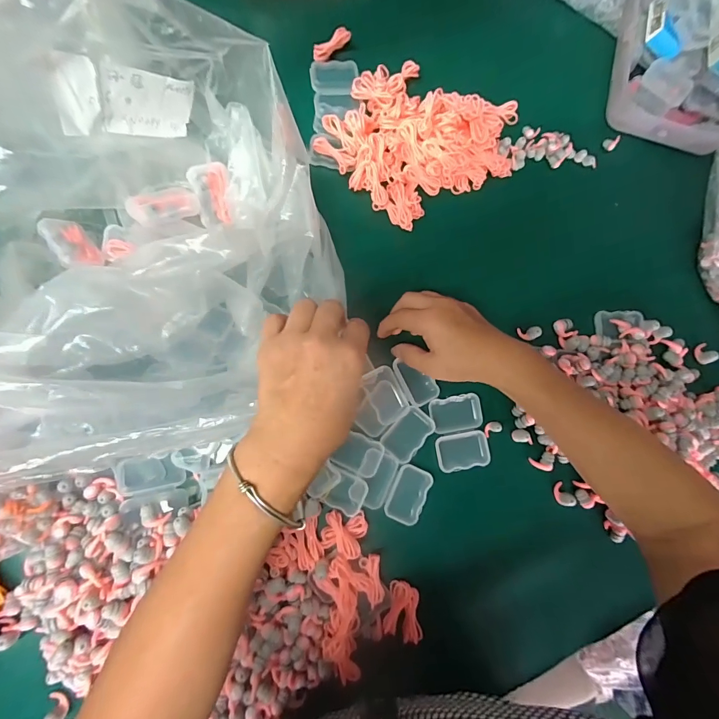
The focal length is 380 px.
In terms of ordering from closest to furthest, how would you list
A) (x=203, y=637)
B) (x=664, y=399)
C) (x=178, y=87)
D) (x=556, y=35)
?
(x=203, y=637), (x=178, y=87), (x=664, y=399), (x=556, y=35)

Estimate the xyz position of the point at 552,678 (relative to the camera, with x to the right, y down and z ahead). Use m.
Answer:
(0.340, 0.561, 0.662)

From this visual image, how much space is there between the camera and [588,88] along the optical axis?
20.09 inches

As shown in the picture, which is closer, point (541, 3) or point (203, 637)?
point (203, 637)

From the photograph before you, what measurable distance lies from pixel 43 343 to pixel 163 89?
8.56 inches

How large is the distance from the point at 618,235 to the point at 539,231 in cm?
9.2

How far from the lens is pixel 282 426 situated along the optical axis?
0.24 metres

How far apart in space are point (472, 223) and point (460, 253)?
0.04 metres

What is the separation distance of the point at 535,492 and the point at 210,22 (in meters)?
0.52

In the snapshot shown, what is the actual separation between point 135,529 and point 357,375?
249 mm

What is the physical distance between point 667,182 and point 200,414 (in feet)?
1.97

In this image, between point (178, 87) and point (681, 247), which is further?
point (681, 247)

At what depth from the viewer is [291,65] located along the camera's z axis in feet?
1.64

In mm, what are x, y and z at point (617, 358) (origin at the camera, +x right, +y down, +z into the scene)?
(286, -1, 417)

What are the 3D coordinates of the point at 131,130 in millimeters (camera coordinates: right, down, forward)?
(-187, -187, 308)

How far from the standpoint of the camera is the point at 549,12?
50.0cm

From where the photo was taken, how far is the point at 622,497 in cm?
29.5

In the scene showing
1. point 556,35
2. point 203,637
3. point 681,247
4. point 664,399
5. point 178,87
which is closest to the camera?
point 203,637

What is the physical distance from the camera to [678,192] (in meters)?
0.45

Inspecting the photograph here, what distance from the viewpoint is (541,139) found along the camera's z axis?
18.05 inches

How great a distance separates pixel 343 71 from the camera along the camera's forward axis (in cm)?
43.7

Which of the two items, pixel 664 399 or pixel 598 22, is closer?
pixel 664 399

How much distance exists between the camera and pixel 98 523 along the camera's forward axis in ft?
1.06
